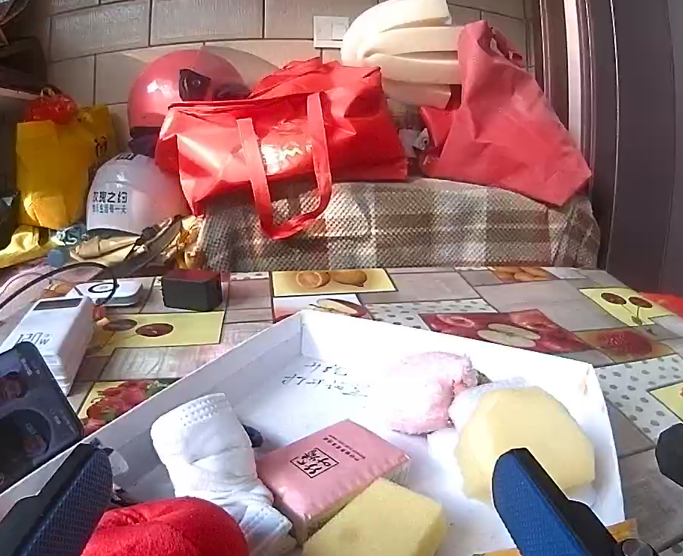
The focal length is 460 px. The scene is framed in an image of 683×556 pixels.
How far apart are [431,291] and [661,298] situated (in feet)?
1.92

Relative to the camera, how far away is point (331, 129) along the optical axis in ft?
2.32

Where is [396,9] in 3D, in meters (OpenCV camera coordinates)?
(0.112, -0.503, 0.754)

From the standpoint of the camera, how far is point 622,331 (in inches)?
18.54

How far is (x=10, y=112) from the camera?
2.576 ft

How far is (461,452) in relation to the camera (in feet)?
0.65

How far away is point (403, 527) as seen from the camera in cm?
16.9

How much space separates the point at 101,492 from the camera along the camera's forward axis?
0.09 m

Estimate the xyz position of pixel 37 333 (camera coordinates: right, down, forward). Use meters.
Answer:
(-0.258, 0.042, 0.329)

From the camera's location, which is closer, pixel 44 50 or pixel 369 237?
pixel 369 237

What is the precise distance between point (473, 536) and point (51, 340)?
1.103 feet

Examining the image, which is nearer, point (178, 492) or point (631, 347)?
point (178, 492)

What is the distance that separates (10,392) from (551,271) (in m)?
0.70

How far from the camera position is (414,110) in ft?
2.99

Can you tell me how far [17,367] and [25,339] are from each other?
0.362ft

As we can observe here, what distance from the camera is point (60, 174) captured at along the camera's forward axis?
0.74 metres

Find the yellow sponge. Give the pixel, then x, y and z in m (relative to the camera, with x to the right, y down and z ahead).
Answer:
(372,547), at (0.014, 0.104, 0.158)

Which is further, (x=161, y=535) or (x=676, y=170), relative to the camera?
(x=676, y=170)
